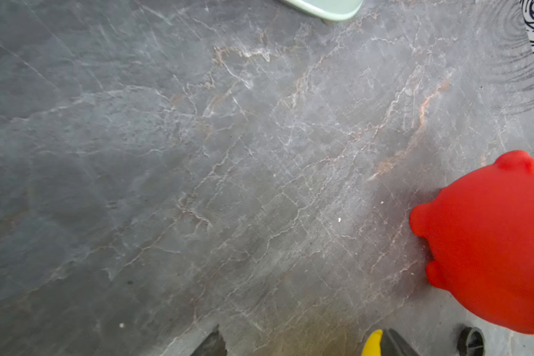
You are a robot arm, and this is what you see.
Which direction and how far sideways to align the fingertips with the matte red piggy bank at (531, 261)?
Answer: 5.4 inches right
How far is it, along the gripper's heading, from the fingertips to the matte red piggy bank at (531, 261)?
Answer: 1.8 inches
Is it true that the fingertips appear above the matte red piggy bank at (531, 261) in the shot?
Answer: no
